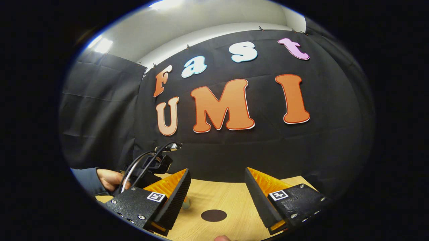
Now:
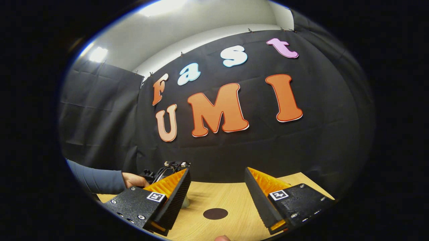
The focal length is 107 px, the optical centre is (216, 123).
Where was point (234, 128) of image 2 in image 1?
[239, 126]
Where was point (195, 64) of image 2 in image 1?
[202, 57]
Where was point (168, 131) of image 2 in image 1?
[168, 124]
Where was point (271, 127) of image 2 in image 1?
[277, 128]
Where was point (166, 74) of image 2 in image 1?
[170, 66]
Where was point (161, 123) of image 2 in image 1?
[161, 115]
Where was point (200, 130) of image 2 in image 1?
[202, 126]
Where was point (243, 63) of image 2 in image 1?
[252, 59]
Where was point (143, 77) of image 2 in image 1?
[146, 68]
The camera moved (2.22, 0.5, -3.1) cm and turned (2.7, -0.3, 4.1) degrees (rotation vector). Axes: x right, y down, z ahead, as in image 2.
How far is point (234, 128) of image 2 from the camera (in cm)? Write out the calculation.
In image 1: (239, 126)
Lens distortion: small
With the camera's turn undone = (239, 126) rotated by (-2.7, 0.3, -4.1) degrees = (240, 129)
Shift in x = 240 - 234 = 6 px, too small to triangulate
Estimated depth ≈ 54.6 cm
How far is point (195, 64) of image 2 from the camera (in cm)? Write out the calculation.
In image 1: (202, 57)
Lens distortion: too large to triangulate
Estimated depth ≈ 73.6 cm
